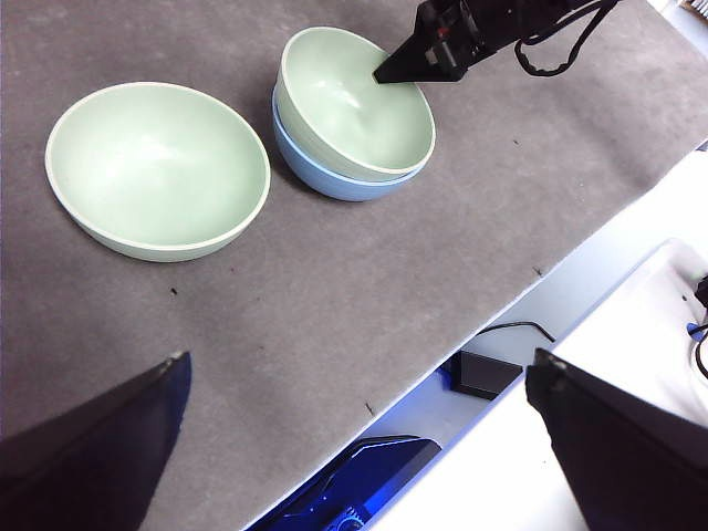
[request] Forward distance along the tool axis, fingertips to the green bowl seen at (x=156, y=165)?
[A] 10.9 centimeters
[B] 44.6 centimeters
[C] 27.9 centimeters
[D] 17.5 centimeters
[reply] [C]
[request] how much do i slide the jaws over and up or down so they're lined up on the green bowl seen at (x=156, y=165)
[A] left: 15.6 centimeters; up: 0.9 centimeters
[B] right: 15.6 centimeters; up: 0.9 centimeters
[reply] [A]
